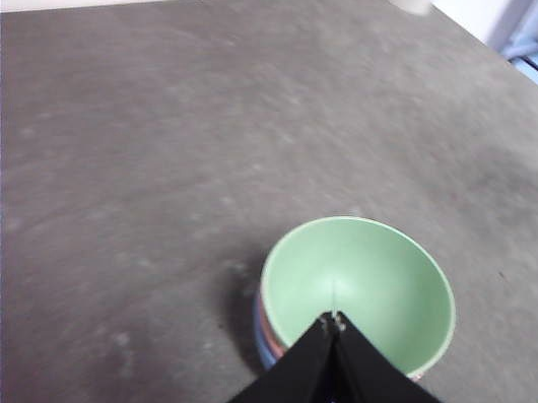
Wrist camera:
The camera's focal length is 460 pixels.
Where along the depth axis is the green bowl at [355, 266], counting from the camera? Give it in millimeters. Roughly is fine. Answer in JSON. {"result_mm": 431}
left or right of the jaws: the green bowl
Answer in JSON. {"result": "right"}
